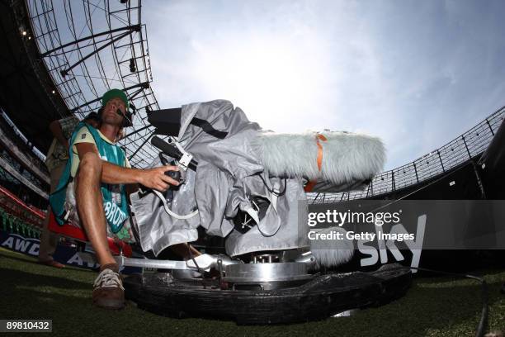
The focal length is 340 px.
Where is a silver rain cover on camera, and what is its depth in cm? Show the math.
Location: (224, 189)
Endpoints: (153, 163), (306, 227)
Span in the image = sqrt((306 - 153)**2 + (227 - 163)**2) = 166 px
Real span ~ 69.2 cm
Depth = focal length * real span / span in the image = 340 * 69.2 / 166 = 141.7 cm
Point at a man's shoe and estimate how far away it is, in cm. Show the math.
Location: (108, 290)
Endpoints: (106, 268), (111, 308)
Span in the image = sqrt((111 - 106)**2 + (308 - 268)**2) = 40 px
Real span ~ 15.3 cm
Depth = focal length * real span / span in the image = 340 * 15.3 / 40 = 130.1 cm
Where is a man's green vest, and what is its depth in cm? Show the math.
Location: (107, 190)
Endpoints: (89, 125), (112, 232)
Span in the image = sqrt((112 - 89)**2 + (232 - 125)**2) = 109 px
Real span ~ 55.8 cm
Depth = focal length * real span / span in the image = 340 * 55.8 / 109 = 174.1 cm
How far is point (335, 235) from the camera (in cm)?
200.2
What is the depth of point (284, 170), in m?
1.36
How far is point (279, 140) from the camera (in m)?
1.37
